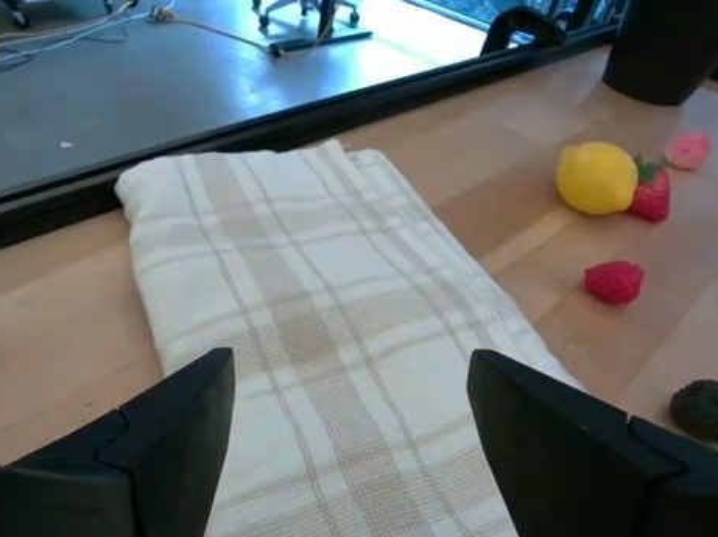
1. In a y-up frame laid over the photo, is the y component of the offset vector from the lemon toward the strawberry at (614, 279) positive or negative?
negative
2. Moving your eyes downward from the top of the picture, which do you hit first: the strawberry at (614, 279) or the lemon?
the lemon
